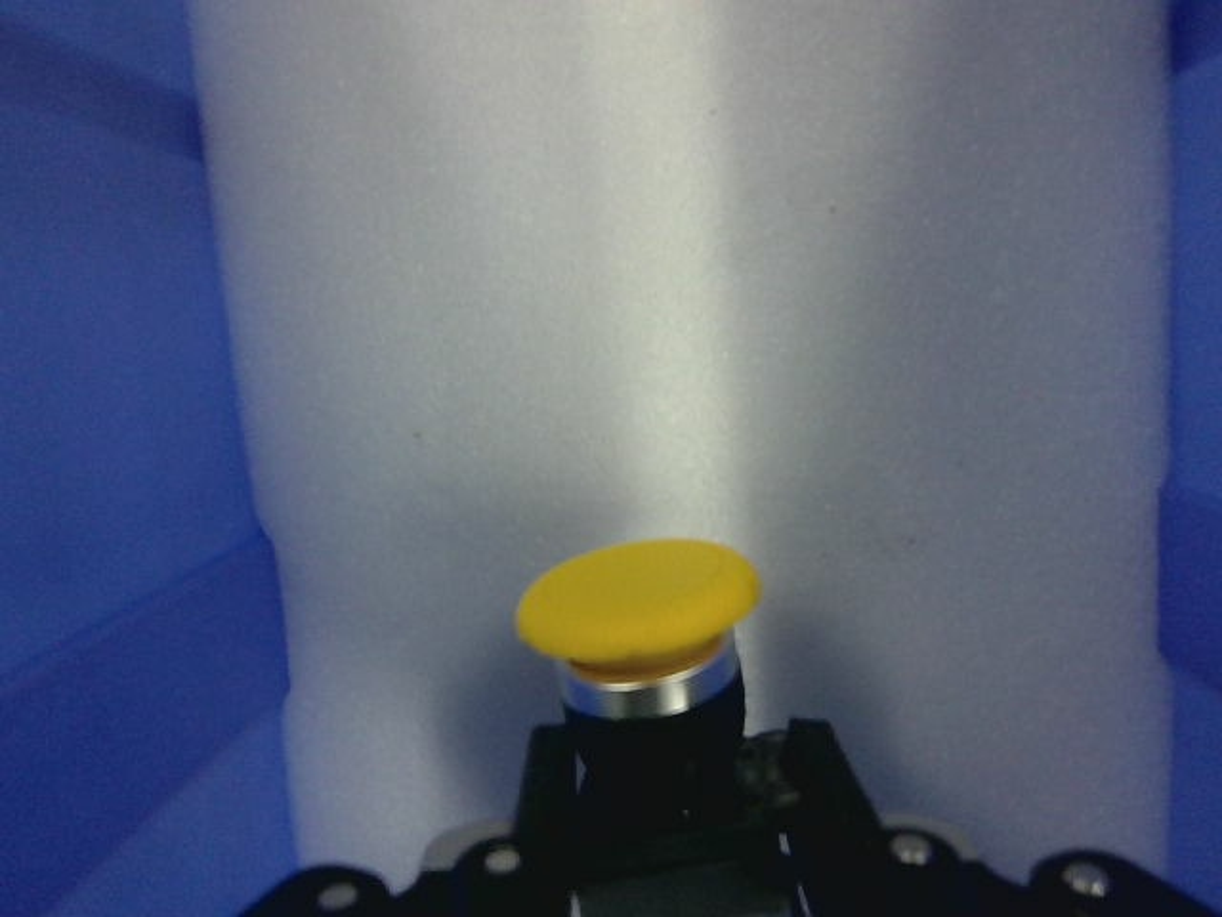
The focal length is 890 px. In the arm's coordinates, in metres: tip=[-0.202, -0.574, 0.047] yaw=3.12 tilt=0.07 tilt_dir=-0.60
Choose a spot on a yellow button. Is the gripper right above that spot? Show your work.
Yellow button: at (638, 602)
Going straight down, the gripper lands at: (680, 778)
Gap right in the image ≈ -0.007 m
Gap up in the image ≈ 0.035 m
Image right, in the arm's axes = (cos(yaw), sin(yaw)) = (cos(3.12), sin(3.12)) = (-1.000, 0.022)
Image up, in the arm's axes = (-sin(yaw), cos(yaw)) = (-0.022, -1.000)
Move = gap right × image right + gap up × image up = -0.007 × (-1.000, 0.022) + 0.035 × (-0.022, -1.000) = (0.006, -0.035) m
New position = tip + move = (-0.202, -0.574) + (0.006, -0.035) = (-0.196, -0.609) m
Length of the move = √(0.006² + (-0.035)²) = 0.036 m
Lined up (within 0.02 m)? 0.036 ≥ 0.02, so no
